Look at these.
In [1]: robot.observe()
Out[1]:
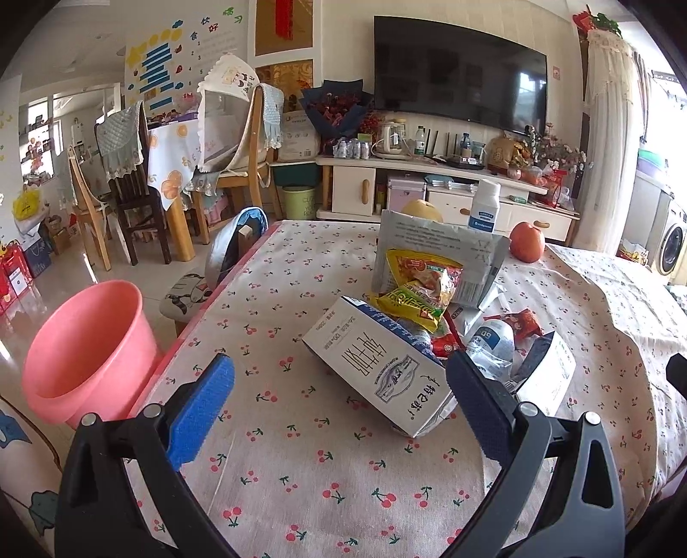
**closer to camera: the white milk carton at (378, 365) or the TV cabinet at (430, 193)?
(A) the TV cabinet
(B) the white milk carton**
B

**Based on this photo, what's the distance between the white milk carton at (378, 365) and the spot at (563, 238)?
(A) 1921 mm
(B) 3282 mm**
A

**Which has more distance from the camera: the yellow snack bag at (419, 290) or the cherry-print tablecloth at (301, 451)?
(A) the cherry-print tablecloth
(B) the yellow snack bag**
B

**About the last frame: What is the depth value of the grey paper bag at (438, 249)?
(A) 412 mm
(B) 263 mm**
B

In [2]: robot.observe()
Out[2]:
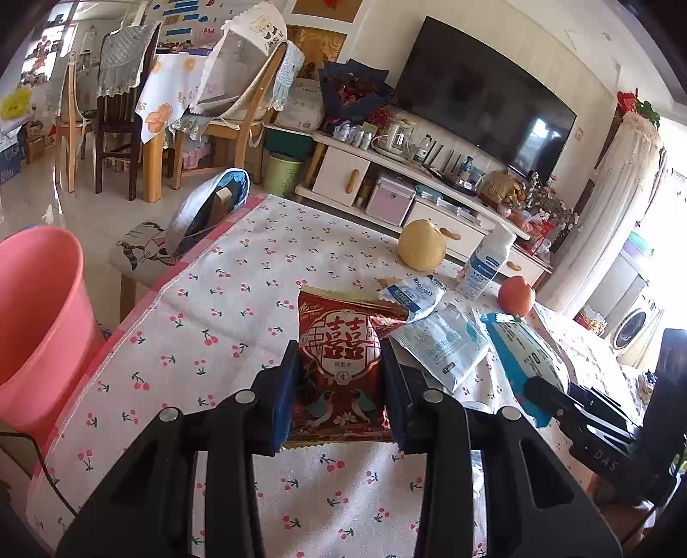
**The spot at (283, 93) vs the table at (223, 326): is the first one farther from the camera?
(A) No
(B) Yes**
B

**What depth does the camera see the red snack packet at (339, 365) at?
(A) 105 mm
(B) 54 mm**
A

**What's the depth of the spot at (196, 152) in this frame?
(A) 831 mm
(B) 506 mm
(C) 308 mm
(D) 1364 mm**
D

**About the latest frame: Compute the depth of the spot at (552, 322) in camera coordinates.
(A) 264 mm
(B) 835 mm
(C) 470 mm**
C

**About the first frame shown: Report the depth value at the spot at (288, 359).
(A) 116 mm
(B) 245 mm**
B

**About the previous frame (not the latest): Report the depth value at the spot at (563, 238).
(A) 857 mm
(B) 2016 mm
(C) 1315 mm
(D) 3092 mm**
C

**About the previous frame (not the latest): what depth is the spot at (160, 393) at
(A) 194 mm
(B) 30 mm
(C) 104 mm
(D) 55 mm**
A

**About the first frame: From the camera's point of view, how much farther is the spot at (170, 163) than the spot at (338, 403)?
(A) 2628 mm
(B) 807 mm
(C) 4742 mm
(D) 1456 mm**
B

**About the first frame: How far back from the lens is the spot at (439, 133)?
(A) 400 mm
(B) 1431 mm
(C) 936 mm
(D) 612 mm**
B

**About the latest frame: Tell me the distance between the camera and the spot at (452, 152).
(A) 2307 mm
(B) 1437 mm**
B

